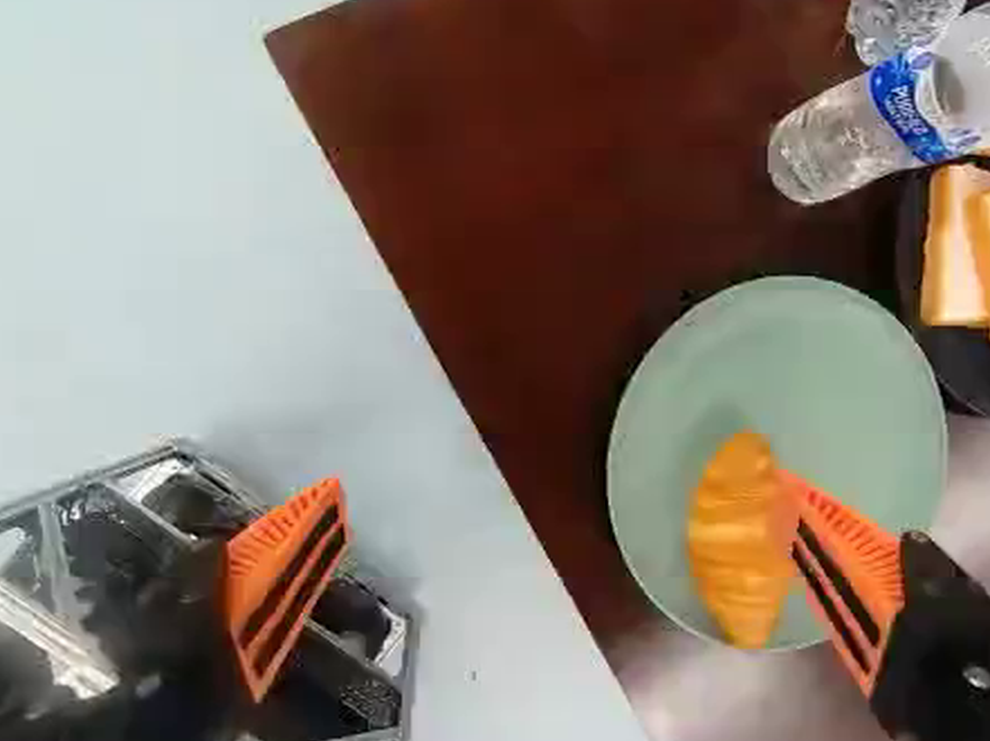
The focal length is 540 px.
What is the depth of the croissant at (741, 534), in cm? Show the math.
Actual span ~ 14.1 cm
Opposite edges: (737, 645), (746, 432)
Span in pixels = sqrt((746 - 737)**2 + (645 - 432)**2) = 213 px
Distance from the camera = focal length * actual span / span in pixels = 540 * 14.1 / 213 = 35.7 cm
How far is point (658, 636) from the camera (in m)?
0.38
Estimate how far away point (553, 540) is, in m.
0.36
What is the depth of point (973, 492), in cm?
42.7
